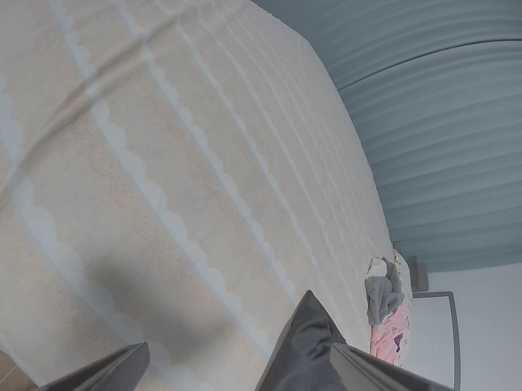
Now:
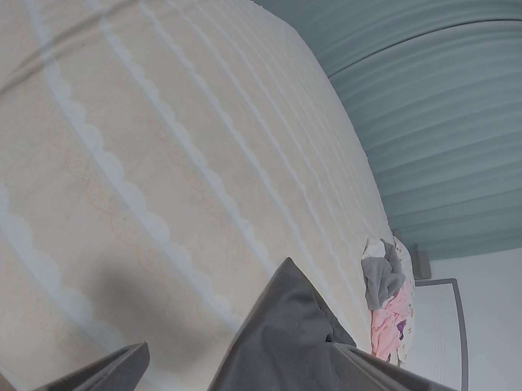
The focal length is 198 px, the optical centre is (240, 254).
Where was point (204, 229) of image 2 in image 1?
[250, 277]
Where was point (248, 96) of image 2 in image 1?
[279, 134]
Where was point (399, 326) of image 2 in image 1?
[396, 339]
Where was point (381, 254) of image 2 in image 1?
[383, 273]
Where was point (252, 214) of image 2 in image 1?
[284, 256]
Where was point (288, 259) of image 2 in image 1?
[309, 292]
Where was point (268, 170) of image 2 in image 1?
[296, 211]
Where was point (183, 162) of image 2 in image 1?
[233, 216]
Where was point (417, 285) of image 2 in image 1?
[414, 296]
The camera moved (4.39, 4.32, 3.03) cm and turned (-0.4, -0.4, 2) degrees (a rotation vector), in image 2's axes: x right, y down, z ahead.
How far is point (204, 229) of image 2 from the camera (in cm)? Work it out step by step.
Match in image 1: (250, 277)
Lens distortion: small
Corrected for the turn = (250, 277) rotated by (0.4, 0.4, -2) degrees = (252, 275)
Shift in x = 252 − 204 = 48 px
Pixels from centre = 252 − 240 = 12 px
Depth = (focal length × move right − pixels from centre × move ahead) / shift = (198 × 4.39 − 12 × 3.03) / 48 = (869.22 − 36.36) / 48 = 832.86 / 48 = 17.4 cm
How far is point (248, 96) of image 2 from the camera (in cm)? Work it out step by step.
Match in image 1: (279, 134)
Lens distortion: too large to triangulate
Depth ≈ 24.5 cm
